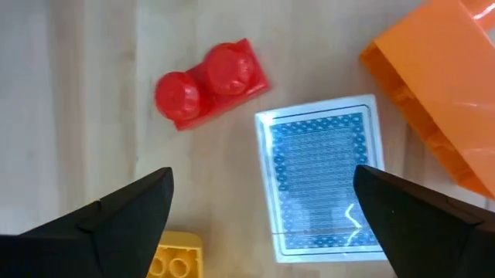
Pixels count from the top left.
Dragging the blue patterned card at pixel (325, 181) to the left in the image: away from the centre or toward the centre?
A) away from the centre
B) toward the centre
B
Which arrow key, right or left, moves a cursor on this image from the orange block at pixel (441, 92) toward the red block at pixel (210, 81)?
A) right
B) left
B
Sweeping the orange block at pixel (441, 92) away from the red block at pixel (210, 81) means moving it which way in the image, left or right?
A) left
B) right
B
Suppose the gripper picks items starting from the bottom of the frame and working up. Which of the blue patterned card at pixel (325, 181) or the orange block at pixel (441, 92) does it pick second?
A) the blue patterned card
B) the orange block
B
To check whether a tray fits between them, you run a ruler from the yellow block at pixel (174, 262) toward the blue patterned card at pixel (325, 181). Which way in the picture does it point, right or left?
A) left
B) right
B
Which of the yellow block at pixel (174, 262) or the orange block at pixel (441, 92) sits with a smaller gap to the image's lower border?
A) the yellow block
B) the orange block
A
